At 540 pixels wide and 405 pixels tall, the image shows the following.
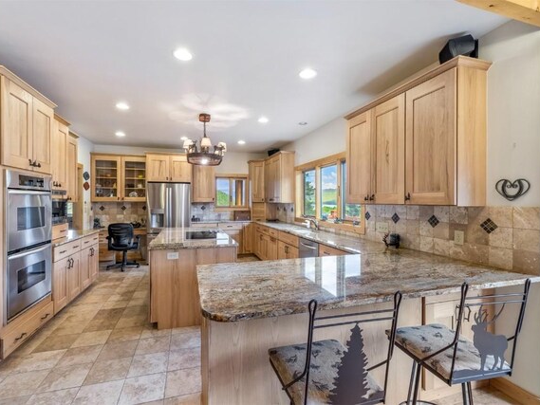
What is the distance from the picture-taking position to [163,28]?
1879 mm

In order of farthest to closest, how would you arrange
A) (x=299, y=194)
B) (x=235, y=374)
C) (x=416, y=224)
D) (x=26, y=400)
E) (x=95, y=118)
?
1. (x=299, y=194)
2. (x=95, y=118)
3. (x=416, y=224)
4. (x=26, y=400)
5. (x=235, y=374)

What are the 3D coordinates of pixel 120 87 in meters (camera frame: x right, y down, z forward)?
(-1.63, -1.25, 2.85)

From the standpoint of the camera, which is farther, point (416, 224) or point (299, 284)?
point (416, 224)

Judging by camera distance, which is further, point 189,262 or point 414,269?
point 189,262

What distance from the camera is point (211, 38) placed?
1999 millimetres

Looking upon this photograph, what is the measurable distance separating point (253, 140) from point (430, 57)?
3.65 meters

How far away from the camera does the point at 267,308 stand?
1.12 m

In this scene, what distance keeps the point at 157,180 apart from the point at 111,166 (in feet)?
3.59

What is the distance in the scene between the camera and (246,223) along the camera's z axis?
621 centimetres

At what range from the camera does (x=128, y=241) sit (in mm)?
5022

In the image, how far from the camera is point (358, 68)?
2.49m

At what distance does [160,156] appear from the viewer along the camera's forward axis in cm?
562

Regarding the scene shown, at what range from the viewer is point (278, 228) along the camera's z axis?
4767mm

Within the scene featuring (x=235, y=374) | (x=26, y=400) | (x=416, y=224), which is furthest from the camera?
(x=416, y=224)

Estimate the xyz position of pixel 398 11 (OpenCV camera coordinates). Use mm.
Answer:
(829, -1237, 1742)

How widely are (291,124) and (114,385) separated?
388cm

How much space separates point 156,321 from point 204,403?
1607 millimetres

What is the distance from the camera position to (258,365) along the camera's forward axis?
4.49 feet

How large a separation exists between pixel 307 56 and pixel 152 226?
15.0 ft

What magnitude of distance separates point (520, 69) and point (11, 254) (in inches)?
160

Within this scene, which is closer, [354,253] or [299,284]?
[299,284]

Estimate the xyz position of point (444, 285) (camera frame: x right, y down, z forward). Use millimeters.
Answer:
(936, 448, 1449)
